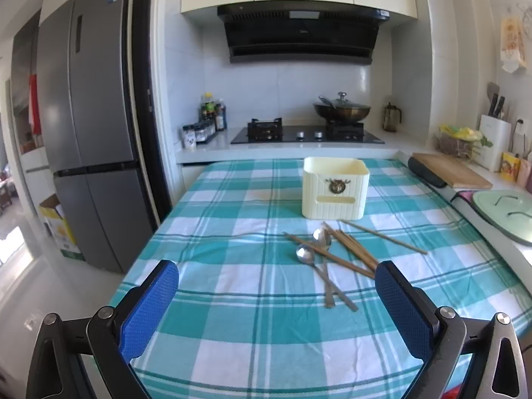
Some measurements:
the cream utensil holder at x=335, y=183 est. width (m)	0.16
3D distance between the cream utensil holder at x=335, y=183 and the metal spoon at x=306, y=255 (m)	0.19
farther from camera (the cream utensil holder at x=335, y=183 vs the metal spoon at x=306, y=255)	cream utensil holder
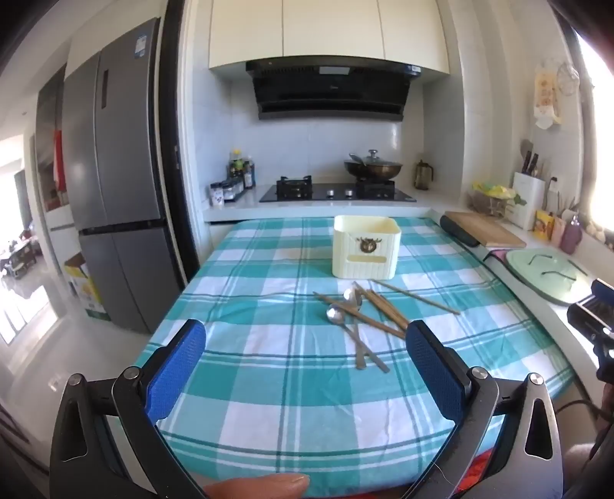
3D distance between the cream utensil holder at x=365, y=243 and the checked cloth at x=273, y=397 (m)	0.38
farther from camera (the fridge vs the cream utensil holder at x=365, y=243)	fridge
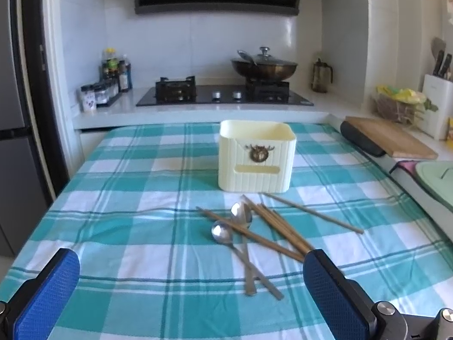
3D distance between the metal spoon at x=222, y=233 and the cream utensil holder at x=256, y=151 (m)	0.18
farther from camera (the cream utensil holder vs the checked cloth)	cream utensil holder
